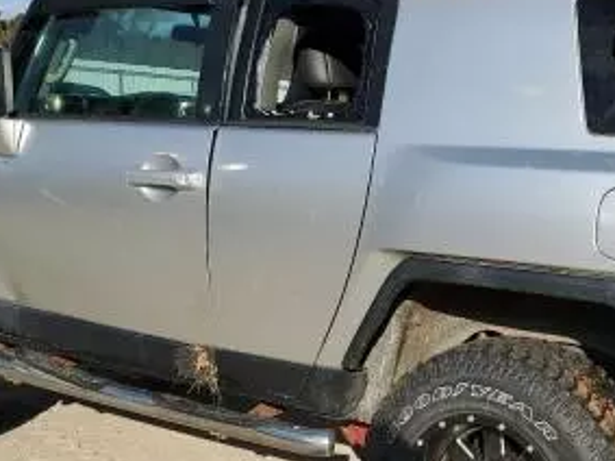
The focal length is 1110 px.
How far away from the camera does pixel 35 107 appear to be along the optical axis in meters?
4.56

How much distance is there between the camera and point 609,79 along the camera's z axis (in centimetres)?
294

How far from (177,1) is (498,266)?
66.7 inches

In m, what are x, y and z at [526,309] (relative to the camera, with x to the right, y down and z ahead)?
(0.65, 0.24, 3.25)

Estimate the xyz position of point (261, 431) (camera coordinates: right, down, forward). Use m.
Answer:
(-0.15, 0.65, 3.60)

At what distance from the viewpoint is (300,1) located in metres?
3.70

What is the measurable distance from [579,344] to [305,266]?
877mm

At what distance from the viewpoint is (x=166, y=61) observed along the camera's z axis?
408cm

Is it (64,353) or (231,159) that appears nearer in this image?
(231,159)

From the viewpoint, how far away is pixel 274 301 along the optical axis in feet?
11.7

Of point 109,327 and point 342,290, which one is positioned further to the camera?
point 109,327

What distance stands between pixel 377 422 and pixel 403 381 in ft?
0.49

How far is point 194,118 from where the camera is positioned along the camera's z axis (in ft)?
12.6

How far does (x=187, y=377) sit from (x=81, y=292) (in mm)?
592

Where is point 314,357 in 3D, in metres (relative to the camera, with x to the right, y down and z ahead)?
(0.02, 0.41, 3.54)

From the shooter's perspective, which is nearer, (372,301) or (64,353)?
(372,301)

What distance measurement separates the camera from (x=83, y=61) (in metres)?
4.44

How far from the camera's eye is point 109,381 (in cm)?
424

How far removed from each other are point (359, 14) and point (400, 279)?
2.91 feet

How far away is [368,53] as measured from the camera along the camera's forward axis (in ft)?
11.3

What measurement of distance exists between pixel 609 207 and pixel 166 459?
2758 millimetres
